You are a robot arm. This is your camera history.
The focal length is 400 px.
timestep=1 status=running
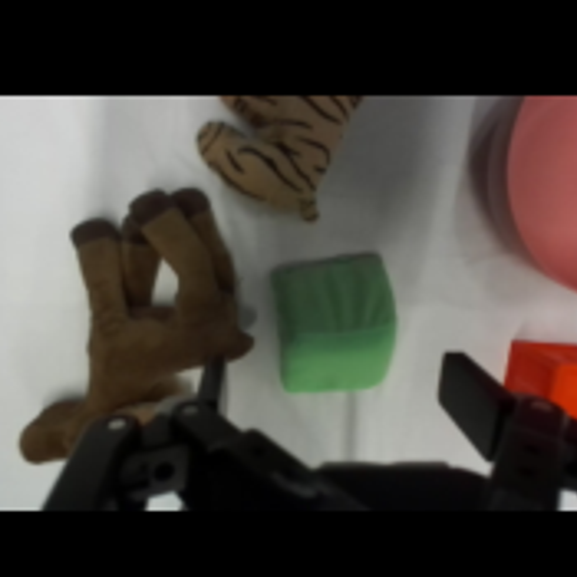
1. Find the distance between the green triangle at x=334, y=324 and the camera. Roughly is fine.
The green triangle at x=334, y=324 sits about 28 cm away.
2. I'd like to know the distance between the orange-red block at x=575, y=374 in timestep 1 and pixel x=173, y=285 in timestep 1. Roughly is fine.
My estimate is 29 cm.
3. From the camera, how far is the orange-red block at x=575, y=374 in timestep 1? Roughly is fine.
Somewhere near 28 cm.
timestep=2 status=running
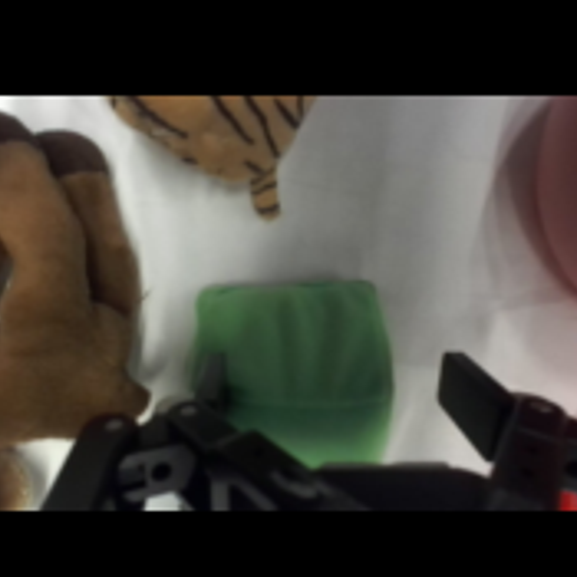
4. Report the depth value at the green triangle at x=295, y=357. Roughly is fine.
The green triangle at x=295, y=357 sits about 15 cm away.
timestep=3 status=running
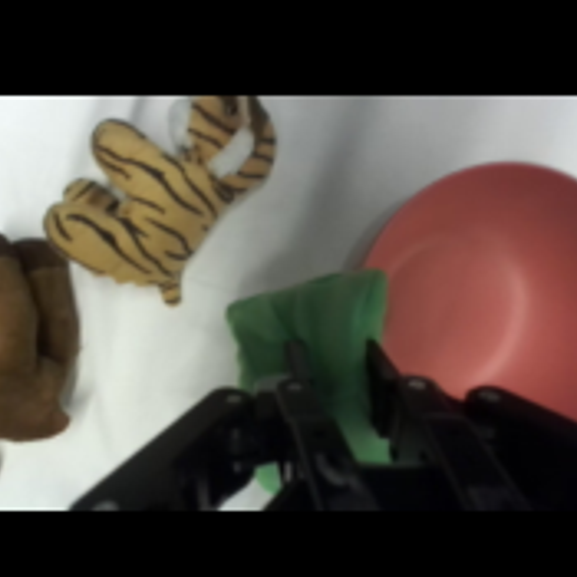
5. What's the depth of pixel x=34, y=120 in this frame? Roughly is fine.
Depth: 26 cm.
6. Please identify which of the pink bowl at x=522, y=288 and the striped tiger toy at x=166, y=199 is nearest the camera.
The striped tiger toy.
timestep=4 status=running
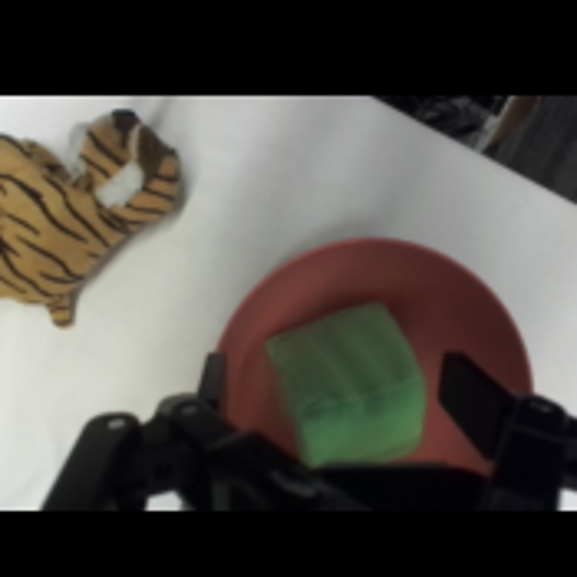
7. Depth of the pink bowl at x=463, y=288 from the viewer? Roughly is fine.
23 cm, roughly.
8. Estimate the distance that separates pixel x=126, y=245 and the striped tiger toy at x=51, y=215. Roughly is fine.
My estimate is 6 cm.
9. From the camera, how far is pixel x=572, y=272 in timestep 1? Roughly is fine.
Depth: 28 cm.
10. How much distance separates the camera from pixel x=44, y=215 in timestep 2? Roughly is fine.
14 cm, roughly.
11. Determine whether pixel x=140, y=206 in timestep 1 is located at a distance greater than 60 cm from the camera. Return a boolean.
false
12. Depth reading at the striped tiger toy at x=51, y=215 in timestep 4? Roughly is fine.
Somewhere near 20 cm.
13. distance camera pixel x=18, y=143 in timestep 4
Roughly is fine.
20 cm, roughly.
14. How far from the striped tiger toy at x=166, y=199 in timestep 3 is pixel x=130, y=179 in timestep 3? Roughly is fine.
approx 2 cm
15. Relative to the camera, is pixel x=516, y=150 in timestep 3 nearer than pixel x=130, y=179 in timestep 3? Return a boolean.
false
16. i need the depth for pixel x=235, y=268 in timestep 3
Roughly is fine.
Roughly 28 cm from the viewpoint.
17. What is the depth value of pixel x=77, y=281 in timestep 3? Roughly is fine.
About 26 cm.
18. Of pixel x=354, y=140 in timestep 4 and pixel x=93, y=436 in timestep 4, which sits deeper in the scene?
Pixel x=354, y=140 in timestep 4 lies farther out.
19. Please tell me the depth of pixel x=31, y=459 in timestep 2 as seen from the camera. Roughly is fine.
The depth is 18 cm.
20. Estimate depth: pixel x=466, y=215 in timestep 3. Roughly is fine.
Pixel x=466, y=215 in timestep 3 sits about 27 cm away.
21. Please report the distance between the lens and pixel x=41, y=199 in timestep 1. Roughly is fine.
Estimated at 29 cm.
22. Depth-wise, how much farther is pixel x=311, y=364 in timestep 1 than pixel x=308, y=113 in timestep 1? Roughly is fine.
Estimated 5 cm.
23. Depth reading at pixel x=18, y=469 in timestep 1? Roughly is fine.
Roughly 33 cm from the viewpoint.
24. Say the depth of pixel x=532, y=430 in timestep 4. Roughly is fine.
Around 9 cm.
